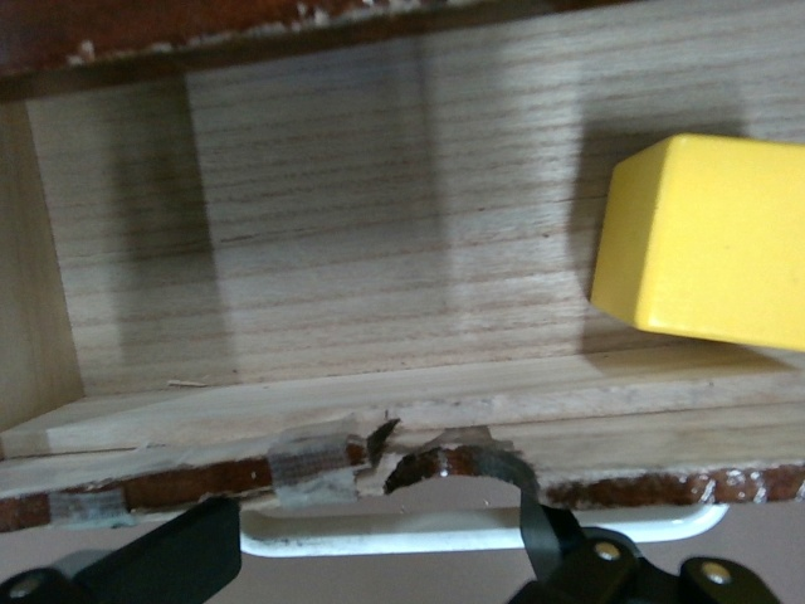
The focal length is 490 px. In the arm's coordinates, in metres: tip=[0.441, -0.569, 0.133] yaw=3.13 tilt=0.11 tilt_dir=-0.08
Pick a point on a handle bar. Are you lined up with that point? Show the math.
Handle bar: at (477, 529)
Spot straight below the gripper: (387, 462)
Error right in the image ≈ 0.034 m
Error up in the image ≈ -0.036 m
Image right, in the arm's axes = (cos(yaw), sin(yaw)) = (cos(3.13), sin(3.13)) = (-1.000, 0.012)
Image up, in the arm's axes = (-sin(yaw), cos(yaw)) = (-0.012, -1.000)
Move = error right * image right + error up * image up = 0.034 * (-1.000, 0.012) + (-0.036) * (-0.012, -1.000) = (-0.034, 0.036) m
Target = tip + move = (0.441, -0.569) + (-0.034, 0.036) = (0.407, -0.533) m
Distance to move = sqrt((-0.034)^2 + 0.036^2) = 0.050 m
Lined up (within 0.02 m)? 0.050 >= 0.02, so no
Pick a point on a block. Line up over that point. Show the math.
Block: at (711, 240)
Spot straight below the gripper: (387, 462)
Error right in the image ≈ 0.095 m
Error up in the image ≈ 0.080 m
Image right, in the arm's axes = (cos(yaw), sin(yaw)) = (cos(3.13), sin(3.13)) = (-1.000, 0.012)
Image up, in the arm's axes = (-sin(yaw), cos(yaw)) = (-0.012, -1.000)
Move = error right * image right + error up * image up = 0.095 * (-1.000, 0.012) + 0.080 * (-0.012, -1.000) = (-0.096, -0.079) m
Target = tip + move = (0.441, -0.569) + (-0.096, -0.079) = (0.345, -0.648) m
Distance to move = sqrt((-0.096)^2 + (-0.079)^2) = 0.124 m
Lined up before the move (within 0.02 m)? 0.124 >= 0.02, so no
